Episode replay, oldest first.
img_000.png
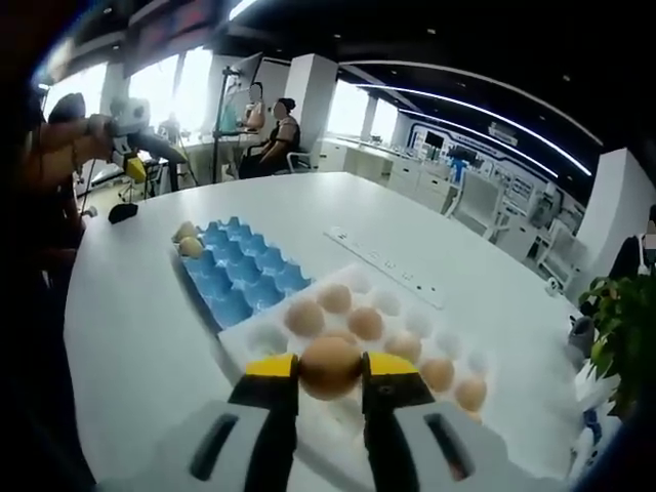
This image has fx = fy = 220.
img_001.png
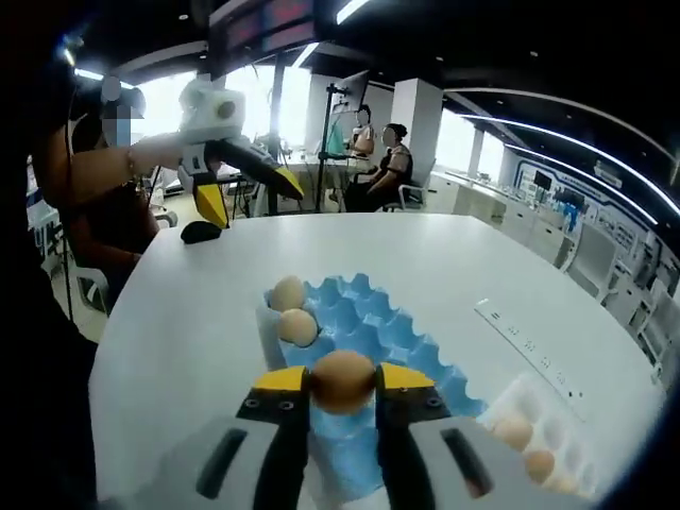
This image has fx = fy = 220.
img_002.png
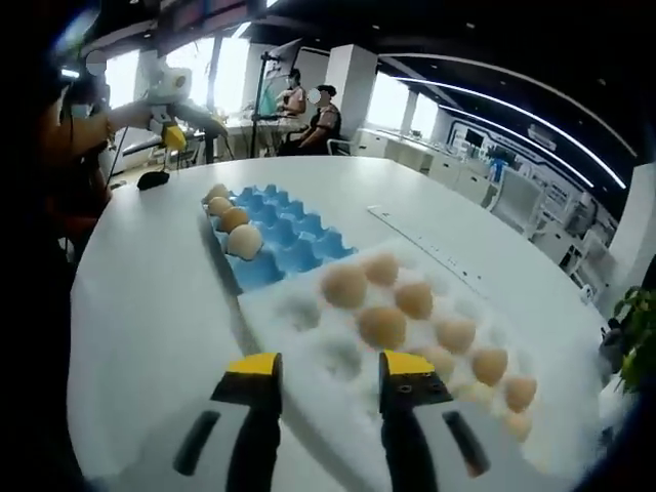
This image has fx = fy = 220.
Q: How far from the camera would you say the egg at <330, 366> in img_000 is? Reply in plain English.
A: 10 centimetres, roughly.
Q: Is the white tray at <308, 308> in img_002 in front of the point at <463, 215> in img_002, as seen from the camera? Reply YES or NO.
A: YES
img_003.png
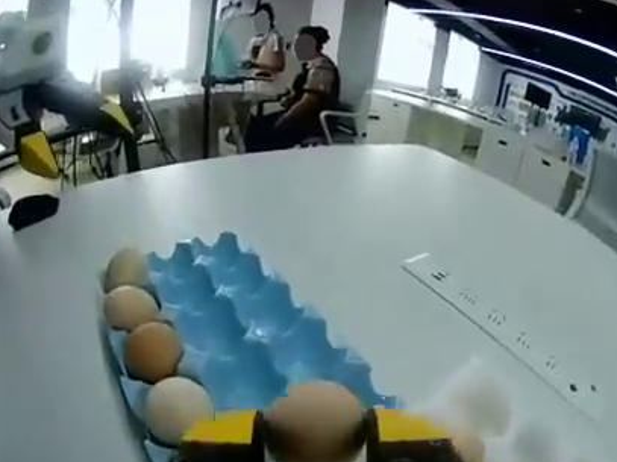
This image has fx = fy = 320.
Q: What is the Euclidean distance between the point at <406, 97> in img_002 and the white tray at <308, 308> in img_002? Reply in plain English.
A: About 680 centimetres apart.
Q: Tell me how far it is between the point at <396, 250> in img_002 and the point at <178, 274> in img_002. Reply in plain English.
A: Somewhere around 28 centimetres.
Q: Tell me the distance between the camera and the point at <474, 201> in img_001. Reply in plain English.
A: Looks like 280 centimetres.
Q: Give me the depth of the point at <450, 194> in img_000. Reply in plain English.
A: The point at <450, 194> in img_000 sits about 216 centimetres away.
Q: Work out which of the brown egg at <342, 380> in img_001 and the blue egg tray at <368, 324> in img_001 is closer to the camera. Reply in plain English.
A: It looks like the brown egg is nearer.
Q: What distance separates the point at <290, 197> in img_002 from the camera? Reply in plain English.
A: It's 42 centimetres away.
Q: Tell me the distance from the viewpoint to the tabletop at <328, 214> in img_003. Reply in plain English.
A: Approximately 45 centimetres.
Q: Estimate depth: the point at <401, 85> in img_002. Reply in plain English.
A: Looks like 448 centimetres.
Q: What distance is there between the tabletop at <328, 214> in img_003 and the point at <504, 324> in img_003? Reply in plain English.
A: About 27 centimetres.
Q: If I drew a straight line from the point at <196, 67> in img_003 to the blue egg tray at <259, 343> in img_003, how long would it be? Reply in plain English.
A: That's roughly 441 centimetres.
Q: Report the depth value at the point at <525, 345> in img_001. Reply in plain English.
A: Its depth is about 24 centimetres.
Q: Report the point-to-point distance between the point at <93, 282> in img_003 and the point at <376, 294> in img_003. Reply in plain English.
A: I get 29 centimetres.
